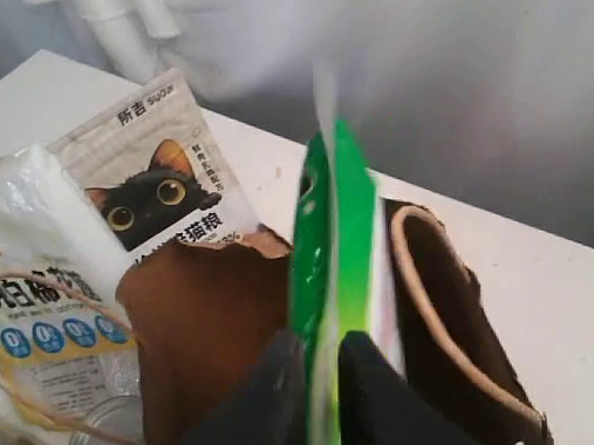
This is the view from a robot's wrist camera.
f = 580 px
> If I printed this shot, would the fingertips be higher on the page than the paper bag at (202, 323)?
No.
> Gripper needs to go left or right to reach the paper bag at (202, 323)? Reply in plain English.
Horizontally, the paper bag at (202, 323) is offset from the gripper to the left.
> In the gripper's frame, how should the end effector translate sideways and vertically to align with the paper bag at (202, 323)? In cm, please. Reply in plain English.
In gripper coordinates, pointing the fingers straight at the paper bag at (202, 323) calls for a shift of 7.0 centimetres to the left and 10.3 centimetres down.
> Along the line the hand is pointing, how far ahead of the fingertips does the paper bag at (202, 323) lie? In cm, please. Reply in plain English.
Measured along the approach axis, the fingertips are short of the paper bag at (202, 323) by 23.2 centimetres.
